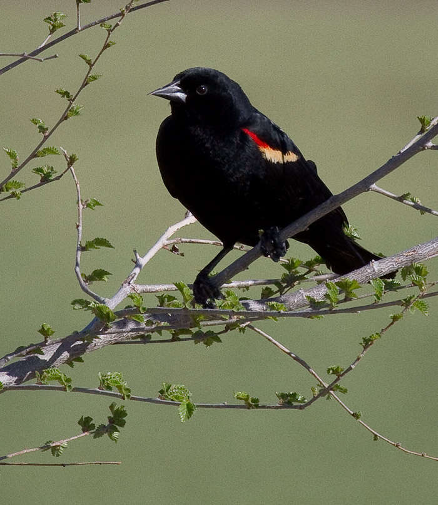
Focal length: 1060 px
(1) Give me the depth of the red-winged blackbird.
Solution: That's 28.5 inches.
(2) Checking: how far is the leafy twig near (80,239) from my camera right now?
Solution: 23.3 inches or so.
